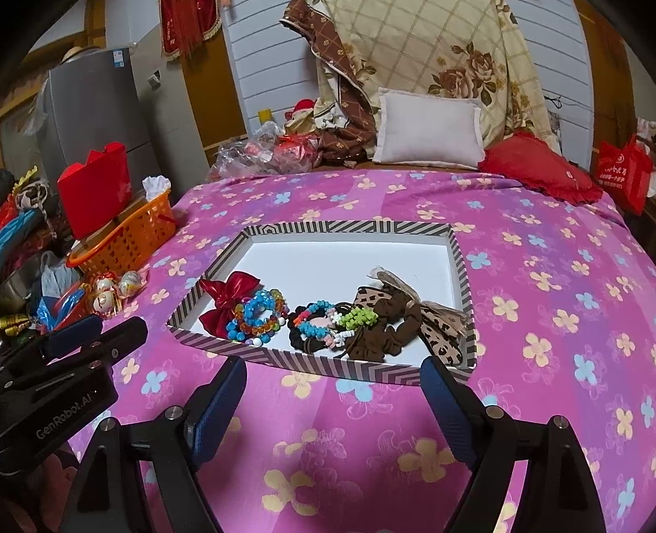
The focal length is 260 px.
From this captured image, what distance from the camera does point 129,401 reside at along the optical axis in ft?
0.700

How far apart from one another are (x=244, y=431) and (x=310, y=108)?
113.7 cm

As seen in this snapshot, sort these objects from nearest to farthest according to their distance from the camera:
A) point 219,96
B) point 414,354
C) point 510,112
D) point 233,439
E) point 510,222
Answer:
point 233,439 → point 414,354 → point 510,222 → point 510,112 → point 219,96

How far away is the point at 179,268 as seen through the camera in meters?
0.427

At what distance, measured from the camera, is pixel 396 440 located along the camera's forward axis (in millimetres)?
162

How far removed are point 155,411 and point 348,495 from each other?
221 mm

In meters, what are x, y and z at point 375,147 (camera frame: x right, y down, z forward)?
(0.176, -0.451, 0.883)

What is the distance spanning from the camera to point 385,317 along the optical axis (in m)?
0.242

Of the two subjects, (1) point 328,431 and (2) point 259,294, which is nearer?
(1) point 328,431

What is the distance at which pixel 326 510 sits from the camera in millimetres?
123

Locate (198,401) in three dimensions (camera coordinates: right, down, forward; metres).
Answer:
(-0.047, 0.047, 0.074)

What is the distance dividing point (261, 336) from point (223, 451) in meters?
0.129

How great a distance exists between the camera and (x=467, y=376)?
0.169 m

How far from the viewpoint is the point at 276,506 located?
0.417 ft

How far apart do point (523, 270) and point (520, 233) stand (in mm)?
116

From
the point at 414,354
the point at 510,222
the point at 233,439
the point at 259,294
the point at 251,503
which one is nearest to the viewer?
the point at 251,503

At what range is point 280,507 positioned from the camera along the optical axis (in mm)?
127

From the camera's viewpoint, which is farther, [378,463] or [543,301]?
[543,301]

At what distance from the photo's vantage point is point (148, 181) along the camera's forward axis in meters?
0.532

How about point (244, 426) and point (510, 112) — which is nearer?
point (244, 426)

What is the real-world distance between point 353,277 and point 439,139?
0.737m

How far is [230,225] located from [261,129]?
26.01 inches

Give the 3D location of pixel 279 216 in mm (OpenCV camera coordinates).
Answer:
(-101, -107, 531)
